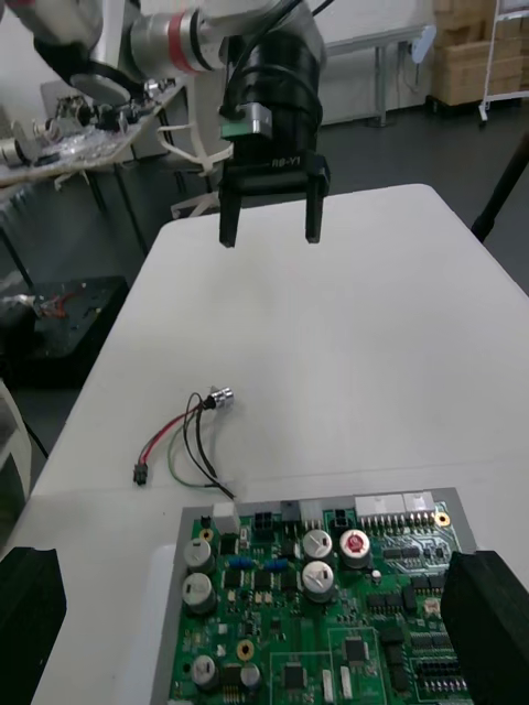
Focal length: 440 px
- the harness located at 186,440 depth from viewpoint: 22.0 inches
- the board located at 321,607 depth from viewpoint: 9.9 inches
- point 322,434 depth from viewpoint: 20.9 inches
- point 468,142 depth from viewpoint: 148.9 inches
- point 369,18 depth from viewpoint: 164.6 inches
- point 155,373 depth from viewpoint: 27.0 inches
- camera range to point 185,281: 36.5 inches
